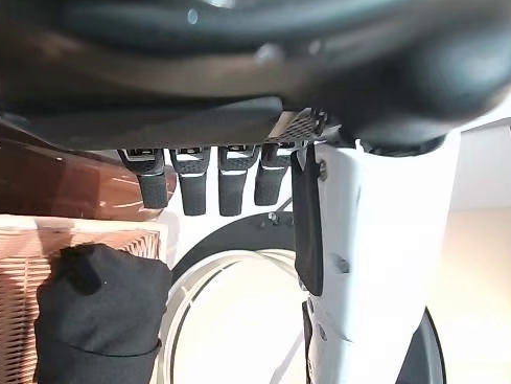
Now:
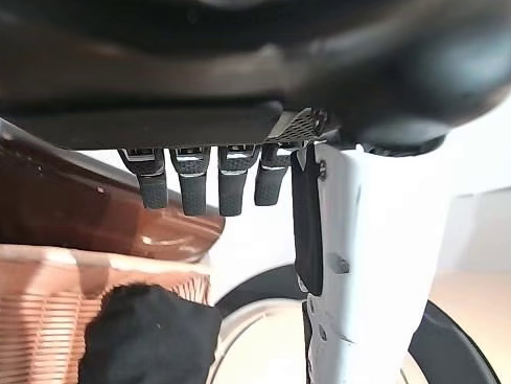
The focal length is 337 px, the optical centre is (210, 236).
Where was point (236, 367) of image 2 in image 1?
[197, 316]
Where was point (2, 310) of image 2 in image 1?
out of view
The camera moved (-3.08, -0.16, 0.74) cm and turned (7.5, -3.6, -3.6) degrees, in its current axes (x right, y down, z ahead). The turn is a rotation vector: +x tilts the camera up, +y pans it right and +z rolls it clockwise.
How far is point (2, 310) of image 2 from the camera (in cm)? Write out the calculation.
Same point in image 1: out of view, so can't triangulate
Depth ≈ 25.9 cm
